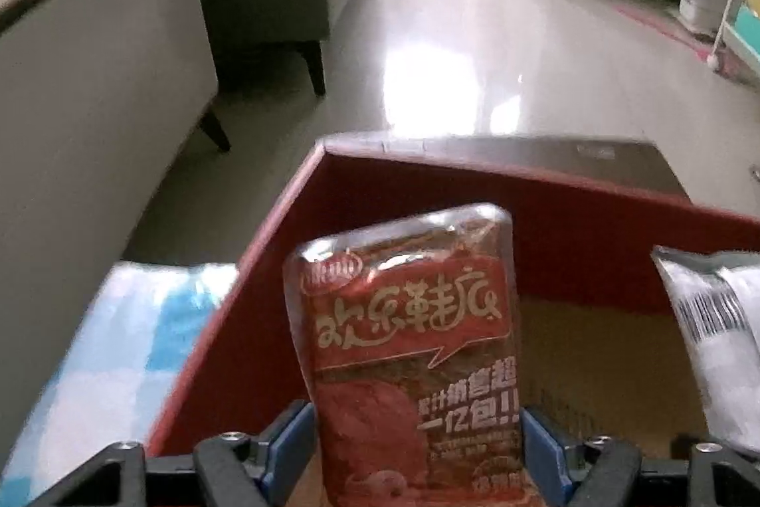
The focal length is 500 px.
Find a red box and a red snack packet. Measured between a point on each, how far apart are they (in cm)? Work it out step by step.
Red box: at (546, 209), depth ≈ 22.0 cm
Red snack packet: at (413, 362), depth ≈ 14.7 cm
Offset in the image plane ≈ 8.6 cm
Depth offset = 22.0 - 14.7 = 7.3 cm
Total distance = √(offset in the image plane² + depth offset²) = √(8.6² + 7.3²) = 11.3 cm
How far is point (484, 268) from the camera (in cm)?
15.5
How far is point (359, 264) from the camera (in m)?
0.16
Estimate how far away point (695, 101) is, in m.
0.88
